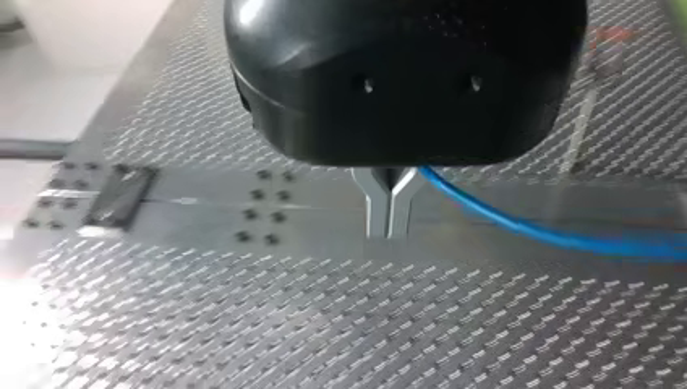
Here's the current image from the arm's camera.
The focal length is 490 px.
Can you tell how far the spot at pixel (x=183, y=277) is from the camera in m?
Close to 0.479 metres.
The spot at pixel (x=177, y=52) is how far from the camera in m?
About 0.744 metres.
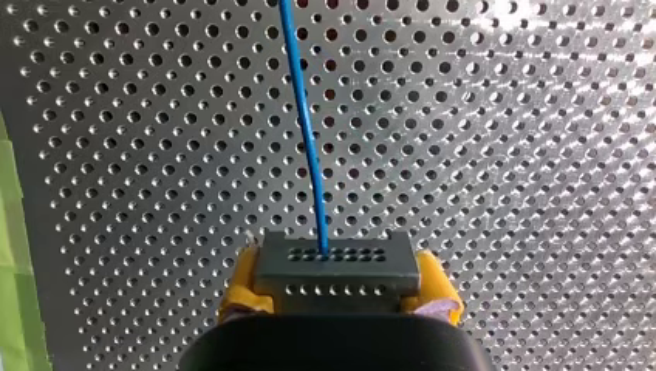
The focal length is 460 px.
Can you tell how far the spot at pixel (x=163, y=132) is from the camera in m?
Close to 0.341 metres.
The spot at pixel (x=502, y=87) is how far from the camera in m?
About 0.335 metres.
